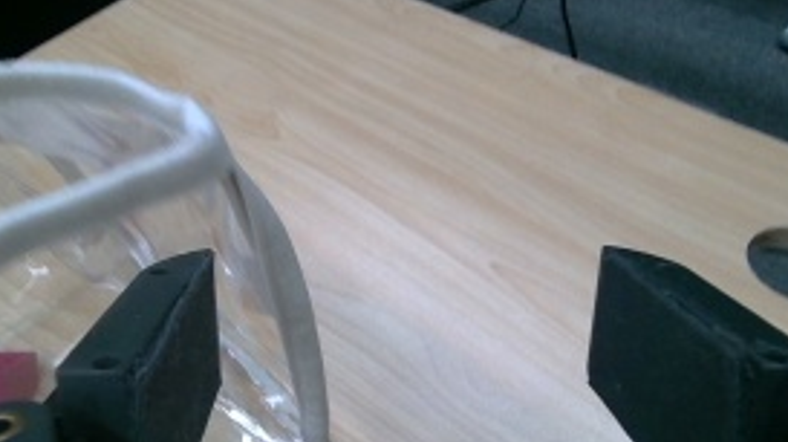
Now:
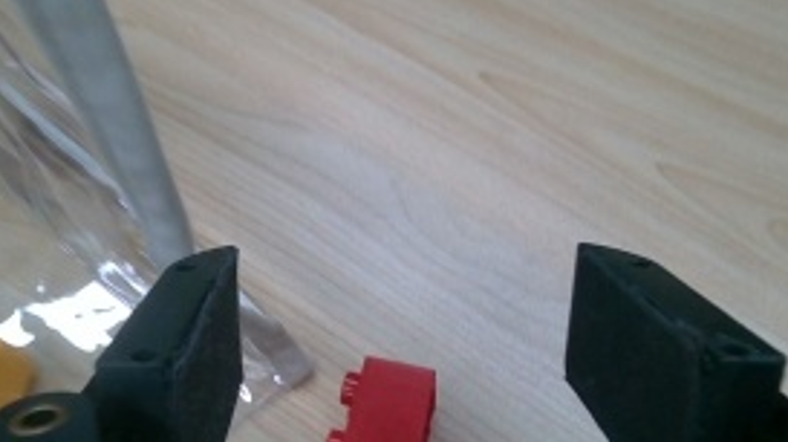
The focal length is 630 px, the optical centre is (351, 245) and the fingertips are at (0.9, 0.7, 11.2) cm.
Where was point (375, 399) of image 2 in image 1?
out of view
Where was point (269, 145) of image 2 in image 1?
[334, 312]
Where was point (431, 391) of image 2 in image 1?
out of view
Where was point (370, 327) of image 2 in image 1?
out of view
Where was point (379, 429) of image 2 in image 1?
out of view
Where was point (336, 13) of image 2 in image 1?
[384, 207]
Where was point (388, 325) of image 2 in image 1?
out of view
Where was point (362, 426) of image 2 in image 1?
out of view
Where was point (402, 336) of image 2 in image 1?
out of view
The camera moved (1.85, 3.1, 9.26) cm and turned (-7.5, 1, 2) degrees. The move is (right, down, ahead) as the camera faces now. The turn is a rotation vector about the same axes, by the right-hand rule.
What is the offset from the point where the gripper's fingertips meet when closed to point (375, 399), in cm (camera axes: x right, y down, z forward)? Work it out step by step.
Match in image 1: out of view, so can't triangulate
Depth: about 15.8 cm
Right of the camera = (x - centre x) * depth / focal length = (375 - 351) * 15.8 / 630 = 0.6 cm
Down from the camera = (y - centre y) * depth / focal length = (399 - 245) * 15.8 / 630 = 3.9 cm
From the fingertips = (right, down, depth) - fingertips = (0.6, 3.9, 15.8) - (0.9, 0.7, 11.2) = (-0.3, 3.2, 4.6) cm
Would closing now pinch that exact spot? no
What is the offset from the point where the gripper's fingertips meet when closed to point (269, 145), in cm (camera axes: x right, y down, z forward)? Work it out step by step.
Match in image 1: (334, 312)
Lens distortion: small
Without the rotation = (334, 312) rotated by (7.5, -1, -2) degrees = (324, 230)
Disparity in y = 230 - 145 = 85 px
Pixels from centre = 230 - 245 = -15 px
Depth = (focal length * move down - pixels from centre * move ahead) / disparity = (630 * 3.1 - (-15) * 9.26) / 85 = (1953 - (-138.9)) / 85 = 2091.9 / 85 = 24.6 cm
Right of the camera = (x - centre x) * depth / focal length = (269 - 351) * 24.6 / 630 = -3.2 cm
Down from the camera = (y - centre y) * depth / focal length = (145 - 245) * 24.6 / 630 = -3.9 cm
From the fingertips = (right, down, depth) - fingertips = (-3.2, -3.9, 24.6) - (0.9, 0.7, 11.2) = (-4.1, -4.6, 13.4) cm
Would closing now pinch that exact spot? no
